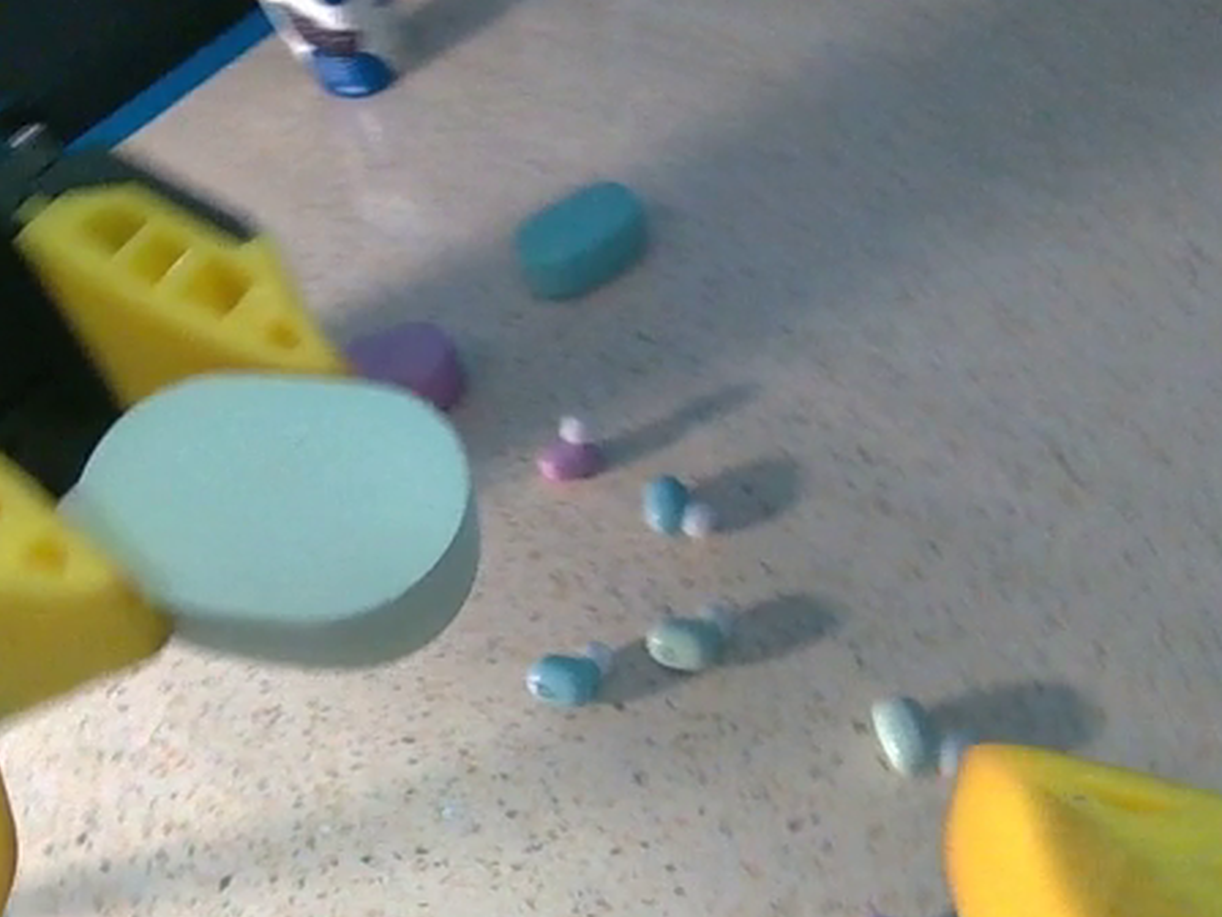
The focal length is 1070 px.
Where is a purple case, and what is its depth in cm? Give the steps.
Pixel: (407, 364)
Edge pixels: (361, 336), (467, 380)
Size in pixels = sqrt((467 - 361)^2 + (380 - 336)^2) = 115 px
Real size ≈ 5.1 cm
Depth = focal length * real size / size in pixels = 1070 * 5.1 / 115 = 47.5 cm
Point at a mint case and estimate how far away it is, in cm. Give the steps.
Pixel: (279, 514)
Edge pixels: (75, 521), (478, 521)
Size in pixels = 478 - 75 = 403 px
Real size ≈ 5.7 cm
Depth = focal length * real size / size in pixels = 1070 * 5.7 / 403 = 15.1 cm
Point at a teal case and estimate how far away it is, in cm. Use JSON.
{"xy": [579, 238], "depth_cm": 45.6}
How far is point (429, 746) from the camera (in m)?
0.35
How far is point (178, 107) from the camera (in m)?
0.74
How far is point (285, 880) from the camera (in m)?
0.33
